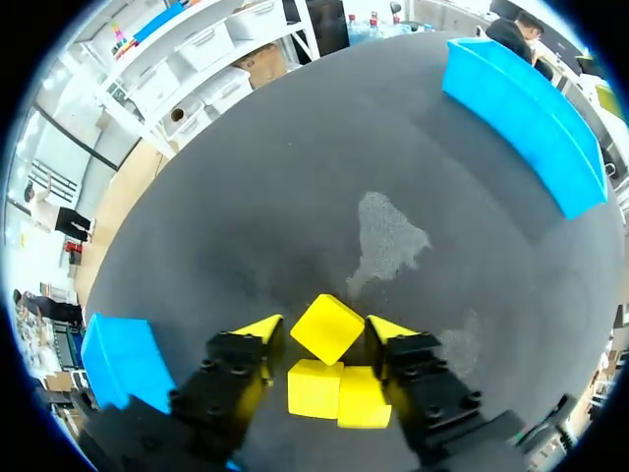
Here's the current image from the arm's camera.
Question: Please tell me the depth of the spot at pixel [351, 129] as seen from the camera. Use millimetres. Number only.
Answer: 171

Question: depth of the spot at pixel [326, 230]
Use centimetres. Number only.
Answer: 14.8

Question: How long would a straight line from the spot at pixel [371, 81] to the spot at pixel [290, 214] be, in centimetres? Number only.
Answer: 19.4

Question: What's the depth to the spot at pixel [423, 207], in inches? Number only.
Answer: 5.6

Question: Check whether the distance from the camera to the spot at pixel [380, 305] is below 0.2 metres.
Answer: yes

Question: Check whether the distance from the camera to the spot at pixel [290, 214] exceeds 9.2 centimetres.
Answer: yes

